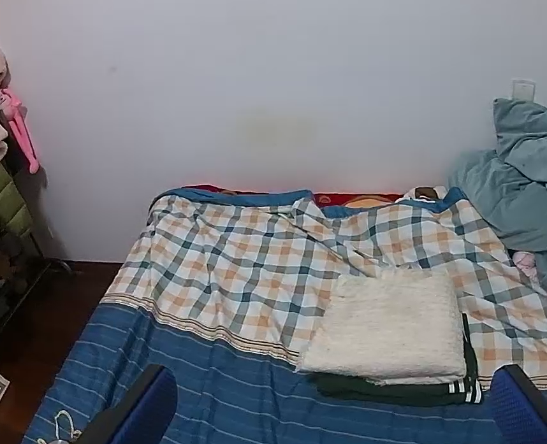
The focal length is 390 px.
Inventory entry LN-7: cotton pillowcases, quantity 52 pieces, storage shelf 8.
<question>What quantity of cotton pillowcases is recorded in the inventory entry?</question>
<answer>52 pieces</answer>
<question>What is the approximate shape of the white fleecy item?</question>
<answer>It is folded into a roughly rectangular shape.</answer>
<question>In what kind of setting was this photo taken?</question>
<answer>The photo shows a bed standing against a plain, pale wall.</answer>
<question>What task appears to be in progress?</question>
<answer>Folding or stacking clothes</answer>
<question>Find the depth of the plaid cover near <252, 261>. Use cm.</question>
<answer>115.4</answer>
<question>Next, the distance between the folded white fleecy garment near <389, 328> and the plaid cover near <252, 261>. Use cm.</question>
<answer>48.8</answer>
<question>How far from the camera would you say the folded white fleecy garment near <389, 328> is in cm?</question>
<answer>79.3</answer>
